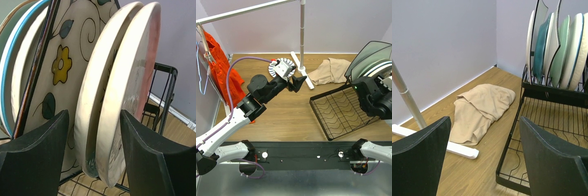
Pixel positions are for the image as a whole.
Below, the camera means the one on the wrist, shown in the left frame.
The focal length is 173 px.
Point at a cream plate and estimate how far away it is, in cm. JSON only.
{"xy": [97, 99], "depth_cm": 12.5}
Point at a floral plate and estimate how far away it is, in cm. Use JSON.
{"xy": [68, 60], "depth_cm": 15.4}
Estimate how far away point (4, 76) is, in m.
0.146
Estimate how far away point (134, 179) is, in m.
0.092
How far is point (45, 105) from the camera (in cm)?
13.2
